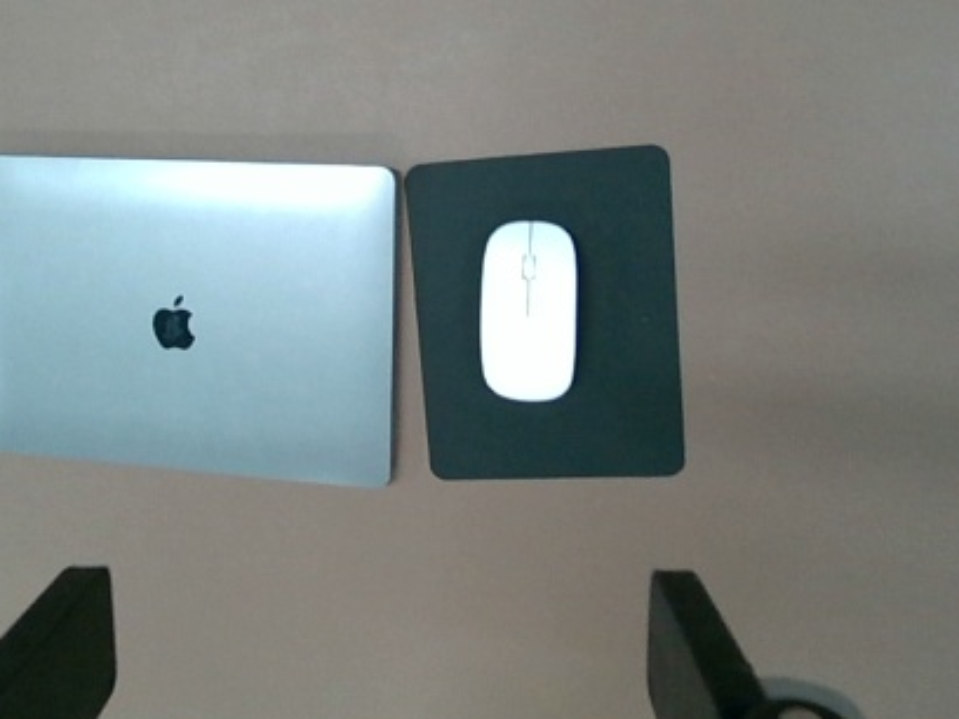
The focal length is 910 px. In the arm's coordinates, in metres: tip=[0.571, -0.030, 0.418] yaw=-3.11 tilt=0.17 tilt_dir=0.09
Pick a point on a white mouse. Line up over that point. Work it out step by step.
White mouse: at (532, 252)
Spot straight below the gripper: (534, 310)
Error right in the image ≈ -0.001 m
Error up in the image ≈ 0.035 m
Image right, in the arm's axes = (cos(yaw), sin(yaw)) = (cos(-3.11), sin(-3.11)) = (-1.000, -0.032)
Image up, in the arm's axes = (-sin(yaw), cos(yaw)) = (0.032, -1.000)
Move = error right * image right + error up * image up = -0.001 * (-1.000, -0.032) + 0.035 * (0.032, -1.000) = (0.002, -0.035) m
New position = tip + move = (0.571, -0.030) + (0.002, -0.035) = (0.573, -0.065) m
Length of the move = sqrt(0.002^2 + (-0.035)^2) = 0.035 m
Lined up before the move (within 0.02 m)? 0.035 >= 0.02, so no
